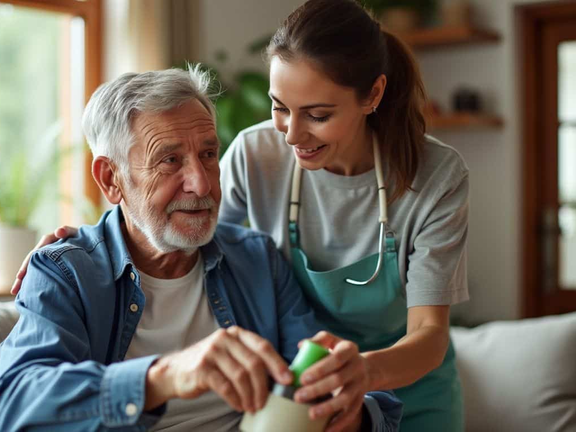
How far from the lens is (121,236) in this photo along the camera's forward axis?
1.62m

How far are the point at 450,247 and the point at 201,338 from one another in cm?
56

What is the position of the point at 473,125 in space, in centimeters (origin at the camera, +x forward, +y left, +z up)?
(459, -110, 54)

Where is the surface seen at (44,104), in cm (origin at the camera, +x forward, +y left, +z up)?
(430, 137, 63)

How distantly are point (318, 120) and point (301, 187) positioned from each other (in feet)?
0.91

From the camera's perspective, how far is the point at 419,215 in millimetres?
1681

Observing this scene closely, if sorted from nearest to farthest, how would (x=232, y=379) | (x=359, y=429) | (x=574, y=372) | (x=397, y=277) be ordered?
(x=232, y=379) → (x=359, y=429) → (x=397, y=277) → (x=574, y=372)

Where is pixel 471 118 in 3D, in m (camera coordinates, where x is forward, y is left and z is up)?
(4.54, -1.07, 0.57)

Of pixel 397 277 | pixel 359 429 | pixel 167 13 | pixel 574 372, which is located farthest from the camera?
pixel 167 13

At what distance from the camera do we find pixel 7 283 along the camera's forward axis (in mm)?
3659

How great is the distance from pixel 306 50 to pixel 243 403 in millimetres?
751

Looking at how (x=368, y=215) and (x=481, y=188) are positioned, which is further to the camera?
(x=481, y=188)

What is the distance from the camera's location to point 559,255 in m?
4.80

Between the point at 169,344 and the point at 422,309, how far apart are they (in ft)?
1.73

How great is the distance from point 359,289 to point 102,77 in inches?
120

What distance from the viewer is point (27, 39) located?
13.6 ft

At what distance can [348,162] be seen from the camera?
1751 millimetres

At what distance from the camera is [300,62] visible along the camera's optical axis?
4.99 ft

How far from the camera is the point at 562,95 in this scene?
4.77 meters

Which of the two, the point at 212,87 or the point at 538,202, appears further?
the point at 538,202

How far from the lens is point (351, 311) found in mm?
1745

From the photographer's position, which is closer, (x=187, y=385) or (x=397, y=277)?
(x=187, y=385)

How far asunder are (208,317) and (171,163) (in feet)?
1.12
